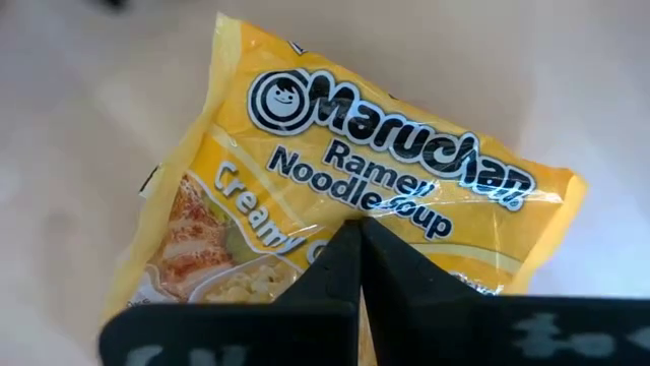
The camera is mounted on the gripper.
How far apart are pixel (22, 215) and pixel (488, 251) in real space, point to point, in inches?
7.2 inches
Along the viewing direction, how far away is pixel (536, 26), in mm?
108 millimeters
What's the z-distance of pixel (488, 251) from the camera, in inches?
4.3 inches
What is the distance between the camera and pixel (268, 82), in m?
0.100 meters
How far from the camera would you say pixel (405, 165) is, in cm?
10.2 centimeters
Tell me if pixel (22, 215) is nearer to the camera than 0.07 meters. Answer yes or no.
no
